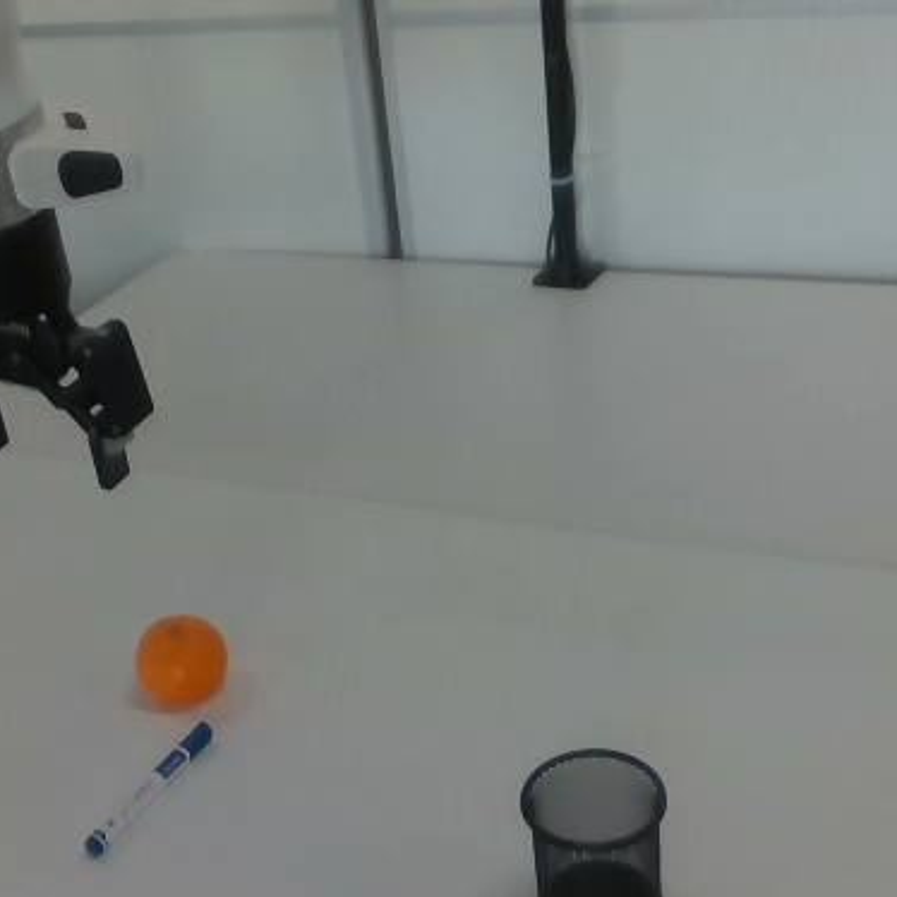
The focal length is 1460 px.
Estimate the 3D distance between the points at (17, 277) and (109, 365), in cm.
6.6
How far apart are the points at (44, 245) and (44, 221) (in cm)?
1.2
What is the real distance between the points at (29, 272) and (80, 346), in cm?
4.6
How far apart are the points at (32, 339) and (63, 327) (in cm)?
1.8
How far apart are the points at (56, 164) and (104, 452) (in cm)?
16.9
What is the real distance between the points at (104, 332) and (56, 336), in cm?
2.8
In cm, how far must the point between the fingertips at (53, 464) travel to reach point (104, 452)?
5.6
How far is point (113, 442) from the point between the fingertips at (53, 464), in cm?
6.5
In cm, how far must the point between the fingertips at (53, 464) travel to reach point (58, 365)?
8.8
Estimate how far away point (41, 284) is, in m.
0.776
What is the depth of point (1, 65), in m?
0.708
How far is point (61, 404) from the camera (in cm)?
81.2
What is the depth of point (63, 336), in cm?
79.6
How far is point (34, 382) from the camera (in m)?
0.812
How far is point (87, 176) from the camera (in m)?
0.747
